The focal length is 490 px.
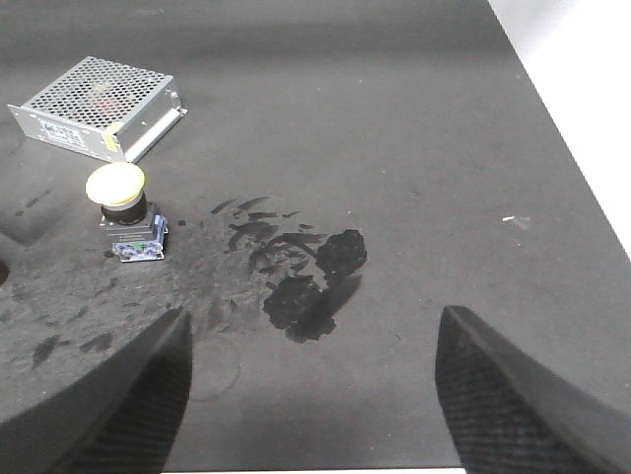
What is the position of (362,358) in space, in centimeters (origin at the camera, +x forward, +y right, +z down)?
(32.8, 3.2, 9.3)

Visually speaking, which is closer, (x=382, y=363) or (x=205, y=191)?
(x=382, y=363)

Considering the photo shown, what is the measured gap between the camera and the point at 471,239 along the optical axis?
0.393m

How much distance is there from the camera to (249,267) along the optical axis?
0.381 meters

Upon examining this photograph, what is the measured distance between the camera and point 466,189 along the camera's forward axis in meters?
0.431

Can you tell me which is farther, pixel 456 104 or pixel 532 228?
pixel 456 104

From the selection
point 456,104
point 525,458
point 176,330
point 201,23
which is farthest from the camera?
point 201,23

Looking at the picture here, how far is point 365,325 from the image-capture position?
1.132ft

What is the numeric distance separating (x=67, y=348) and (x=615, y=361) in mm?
369

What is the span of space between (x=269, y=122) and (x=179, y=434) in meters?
0.308

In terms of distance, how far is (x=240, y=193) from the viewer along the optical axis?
436mm

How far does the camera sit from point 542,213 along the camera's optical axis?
1.342 ft

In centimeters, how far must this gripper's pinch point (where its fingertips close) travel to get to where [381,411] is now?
20.9

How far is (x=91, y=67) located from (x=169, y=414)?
49.1cm

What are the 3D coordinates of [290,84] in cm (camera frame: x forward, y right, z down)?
(54.8, -2.8, -15.3)

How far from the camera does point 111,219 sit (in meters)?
0.354

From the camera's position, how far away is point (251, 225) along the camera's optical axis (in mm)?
409

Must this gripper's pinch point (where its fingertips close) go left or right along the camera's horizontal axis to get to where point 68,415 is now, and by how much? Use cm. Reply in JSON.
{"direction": "left", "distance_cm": 3.7}

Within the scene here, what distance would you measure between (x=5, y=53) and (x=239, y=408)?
0.553m

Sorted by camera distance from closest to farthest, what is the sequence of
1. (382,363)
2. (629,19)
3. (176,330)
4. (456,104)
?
(176,330) < (382,363) < (629,19) < (456,104)

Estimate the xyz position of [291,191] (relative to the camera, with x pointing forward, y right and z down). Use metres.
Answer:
(0.435, -0.021, -0.027)

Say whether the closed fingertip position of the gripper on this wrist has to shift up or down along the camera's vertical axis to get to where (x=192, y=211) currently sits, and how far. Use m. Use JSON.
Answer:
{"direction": "up", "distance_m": 0.038}

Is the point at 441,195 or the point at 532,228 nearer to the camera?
the point at 532,228

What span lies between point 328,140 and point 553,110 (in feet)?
0.747

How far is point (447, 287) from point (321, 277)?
9.4cm

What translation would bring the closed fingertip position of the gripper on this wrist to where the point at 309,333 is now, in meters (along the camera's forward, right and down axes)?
(0.222, -0.004, 0.049)

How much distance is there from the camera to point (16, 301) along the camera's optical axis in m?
0.366
